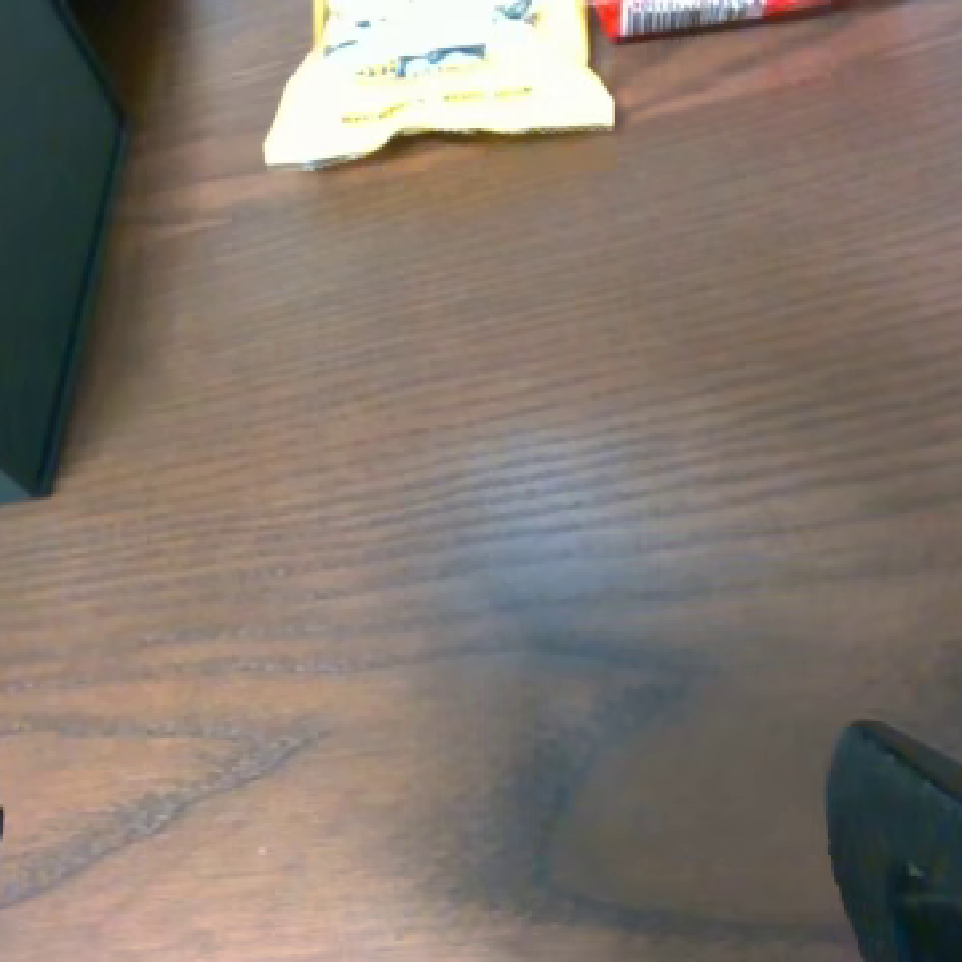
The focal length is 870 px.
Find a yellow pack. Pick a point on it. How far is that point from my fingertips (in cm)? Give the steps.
Where the fingertips would meet: at (393, 795), depth ≈ 9.5 cm
Yellow pack: at (442, 70), depth ≈ 27.3 cm
Ahead = object depth - fingertip depth = 27.3 - 9.5 = 17.8 cm
Right of the fingertips ≈ 1.5 cm
Down from the fingertips ≈ -16.3 cm
Straight-line distance = √(ahead² + right² + down²) = √(17.8² + 1.5² + (-16.3)²) = 24.2 cm
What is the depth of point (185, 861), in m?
0.190
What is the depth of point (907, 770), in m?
0.082
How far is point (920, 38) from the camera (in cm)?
26.1
